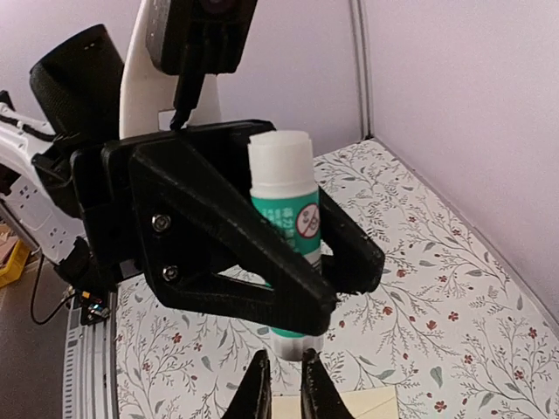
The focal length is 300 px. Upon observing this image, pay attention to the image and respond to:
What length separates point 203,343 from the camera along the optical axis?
17.51 inches

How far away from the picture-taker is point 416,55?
490mm

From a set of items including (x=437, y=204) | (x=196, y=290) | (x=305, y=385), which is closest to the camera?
(x=305, y=385)

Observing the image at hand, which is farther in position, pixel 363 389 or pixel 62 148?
pixel 363 389

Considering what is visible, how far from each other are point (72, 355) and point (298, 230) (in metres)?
0.633

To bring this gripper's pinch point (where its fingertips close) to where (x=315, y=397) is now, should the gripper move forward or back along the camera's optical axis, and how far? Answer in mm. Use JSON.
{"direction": "back", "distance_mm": 30}

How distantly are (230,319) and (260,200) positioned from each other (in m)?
0.439

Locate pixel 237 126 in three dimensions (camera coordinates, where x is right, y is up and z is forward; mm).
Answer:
(-19, 35, 124)

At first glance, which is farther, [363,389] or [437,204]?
[437,204]

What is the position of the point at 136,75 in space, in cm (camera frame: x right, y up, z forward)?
(-5.9, 5.4, 10.5)

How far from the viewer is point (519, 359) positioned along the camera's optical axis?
0.302 metres

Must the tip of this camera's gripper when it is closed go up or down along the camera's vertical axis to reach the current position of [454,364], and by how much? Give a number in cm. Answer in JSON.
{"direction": "down", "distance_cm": 17.1}

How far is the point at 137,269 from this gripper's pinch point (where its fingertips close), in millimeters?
72

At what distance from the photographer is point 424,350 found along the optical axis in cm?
36.3

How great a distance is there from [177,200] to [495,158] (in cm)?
50.7

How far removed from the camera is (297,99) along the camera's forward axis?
0.698 m

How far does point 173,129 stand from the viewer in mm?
122

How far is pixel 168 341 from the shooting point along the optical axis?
0.455 meters

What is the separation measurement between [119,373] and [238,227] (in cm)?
52.4

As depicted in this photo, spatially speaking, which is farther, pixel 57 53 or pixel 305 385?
pixel 57 53

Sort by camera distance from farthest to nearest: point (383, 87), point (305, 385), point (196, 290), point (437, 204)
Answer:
point (383, 87)
point (437, 204)
point (196, 290)
point (305, 385)

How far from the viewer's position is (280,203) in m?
0.078

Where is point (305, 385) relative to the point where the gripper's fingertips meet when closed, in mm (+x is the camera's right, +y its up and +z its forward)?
(5, 5, -23)

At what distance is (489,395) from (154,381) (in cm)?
51.1

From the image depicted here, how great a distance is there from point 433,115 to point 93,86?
1.889 feet

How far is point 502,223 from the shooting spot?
1.403ft

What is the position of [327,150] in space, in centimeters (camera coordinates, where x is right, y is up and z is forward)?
(13.3, 16.0, 81.9)
